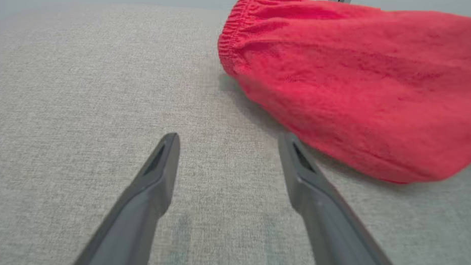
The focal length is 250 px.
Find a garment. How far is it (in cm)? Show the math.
Pixel: (402, 89)
Opposite edges: (375, 177), (395, 11)
Span in the image = sqrt((395 - 375)^2 + (177 - 11)^2) = 167 px
True span ≈ 10.9 cm
Depth = focal length * true span / span in the image = 250 * 10.9 / 167 = 16.3 cm
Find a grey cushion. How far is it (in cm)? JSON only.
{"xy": [50, 99], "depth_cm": 19.5}
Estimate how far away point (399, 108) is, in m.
0.145
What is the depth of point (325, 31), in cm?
16.1
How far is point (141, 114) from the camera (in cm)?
18.8
